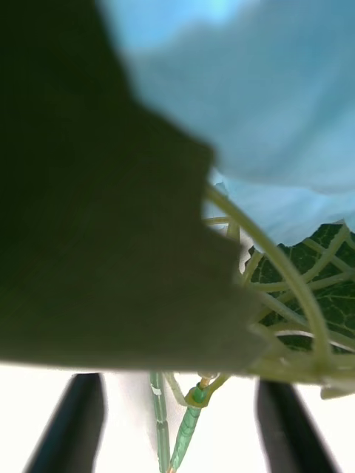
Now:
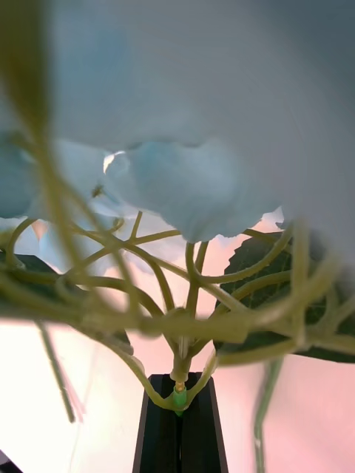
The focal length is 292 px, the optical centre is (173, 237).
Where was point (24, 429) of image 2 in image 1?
out of view
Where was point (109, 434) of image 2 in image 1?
out of view
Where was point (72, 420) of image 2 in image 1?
out of view
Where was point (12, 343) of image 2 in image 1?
out of view
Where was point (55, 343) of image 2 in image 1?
out of view
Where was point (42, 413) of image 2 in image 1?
out of view
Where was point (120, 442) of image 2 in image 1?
out of view
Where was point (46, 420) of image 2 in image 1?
out of view
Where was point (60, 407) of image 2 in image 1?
out of view
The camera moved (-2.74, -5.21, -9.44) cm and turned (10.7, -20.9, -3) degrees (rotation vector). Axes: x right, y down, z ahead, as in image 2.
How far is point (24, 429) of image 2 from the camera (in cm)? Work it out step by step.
In image 1: out of view, so can't triangulate
Depth by eye: about 33.3 cm
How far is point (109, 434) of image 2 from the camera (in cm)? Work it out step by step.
In image 1: out of view, so can't triangulate
Depth by eye: about 27.3 cm
